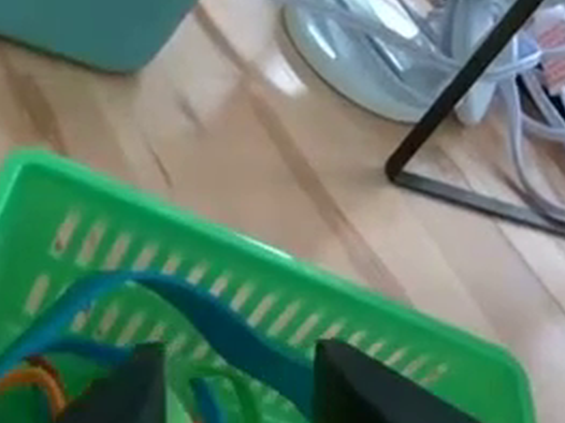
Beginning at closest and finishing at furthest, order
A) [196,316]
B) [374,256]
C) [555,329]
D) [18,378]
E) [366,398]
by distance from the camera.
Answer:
[366,398] < [18,378] < [196,316] < [374,256] < [555,329]

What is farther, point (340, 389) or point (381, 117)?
point (381, 117)

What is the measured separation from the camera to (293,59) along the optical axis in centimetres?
36.5

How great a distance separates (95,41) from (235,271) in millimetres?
130

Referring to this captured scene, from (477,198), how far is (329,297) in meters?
0.203

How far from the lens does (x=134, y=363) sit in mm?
91

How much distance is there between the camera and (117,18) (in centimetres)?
25.8

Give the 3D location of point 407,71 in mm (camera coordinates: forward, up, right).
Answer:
(385, 72, 63)

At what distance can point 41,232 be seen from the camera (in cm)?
16.9

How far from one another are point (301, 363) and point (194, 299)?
4.0cm

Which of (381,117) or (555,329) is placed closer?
(555,329)

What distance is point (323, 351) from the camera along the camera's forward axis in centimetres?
10.4

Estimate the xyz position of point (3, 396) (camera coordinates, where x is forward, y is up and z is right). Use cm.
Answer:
(17.2, -4.8, -7.3)

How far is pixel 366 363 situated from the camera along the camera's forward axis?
0.316 ft

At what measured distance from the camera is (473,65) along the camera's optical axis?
0.310 m

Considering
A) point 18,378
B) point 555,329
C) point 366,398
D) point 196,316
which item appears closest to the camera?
point 366,398

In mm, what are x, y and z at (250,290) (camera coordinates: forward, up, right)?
(184, -21, -9)

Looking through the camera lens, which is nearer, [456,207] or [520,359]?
[520,359]

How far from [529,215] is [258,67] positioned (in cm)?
16.2

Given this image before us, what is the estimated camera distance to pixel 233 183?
11.12 inches

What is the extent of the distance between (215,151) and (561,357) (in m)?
0.178

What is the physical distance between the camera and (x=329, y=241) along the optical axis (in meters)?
0.290

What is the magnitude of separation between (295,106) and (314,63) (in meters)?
0.037
